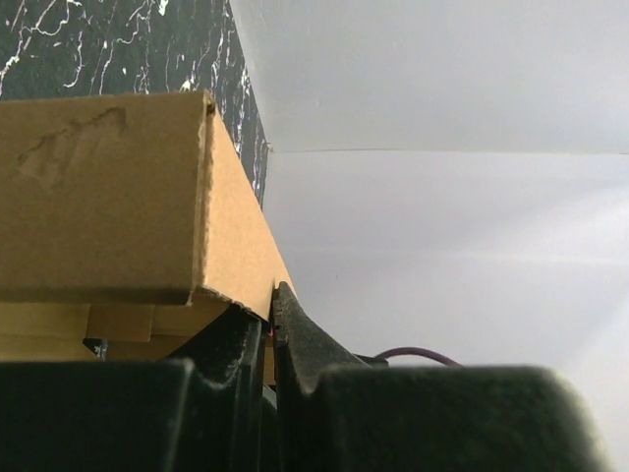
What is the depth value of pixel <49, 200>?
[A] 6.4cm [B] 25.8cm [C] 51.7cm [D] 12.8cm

[A] 6.4cm

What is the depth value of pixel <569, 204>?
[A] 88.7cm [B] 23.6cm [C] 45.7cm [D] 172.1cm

[A] 88.7cm

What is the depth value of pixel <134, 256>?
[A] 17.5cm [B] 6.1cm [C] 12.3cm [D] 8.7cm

[B] 6.1cm

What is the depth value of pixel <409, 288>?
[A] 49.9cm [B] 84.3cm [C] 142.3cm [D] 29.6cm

[B] 84.3cm

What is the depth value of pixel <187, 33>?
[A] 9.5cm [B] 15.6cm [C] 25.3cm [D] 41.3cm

[D] 41.3cm

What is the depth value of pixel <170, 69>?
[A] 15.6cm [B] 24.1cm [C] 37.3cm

[C] 37.3cm

